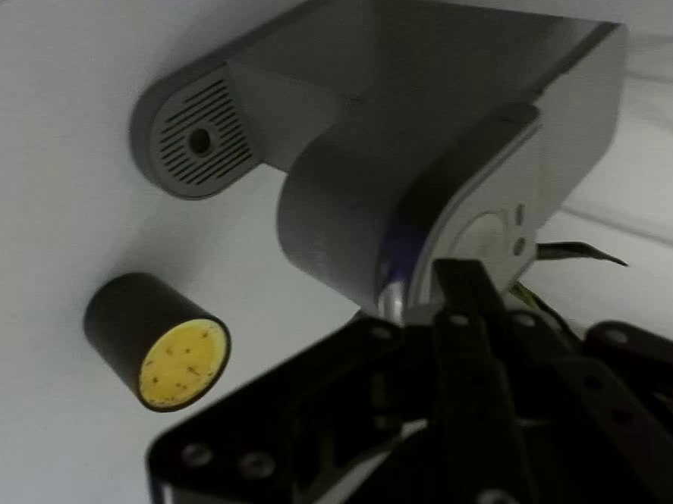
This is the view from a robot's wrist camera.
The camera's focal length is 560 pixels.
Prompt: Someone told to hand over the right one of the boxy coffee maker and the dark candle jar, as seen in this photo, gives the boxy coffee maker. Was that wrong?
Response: No.

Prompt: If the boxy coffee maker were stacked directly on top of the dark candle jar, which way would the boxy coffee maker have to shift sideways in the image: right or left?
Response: Left.

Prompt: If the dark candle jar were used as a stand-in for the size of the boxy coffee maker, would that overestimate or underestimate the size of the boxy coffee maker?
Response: Underestimate.

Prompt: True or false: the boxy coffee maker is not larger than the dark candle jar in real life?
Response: False.

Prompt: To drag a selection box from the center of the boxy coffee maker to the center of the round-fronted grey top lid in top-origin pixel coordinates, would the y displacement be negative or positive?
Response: Positive.

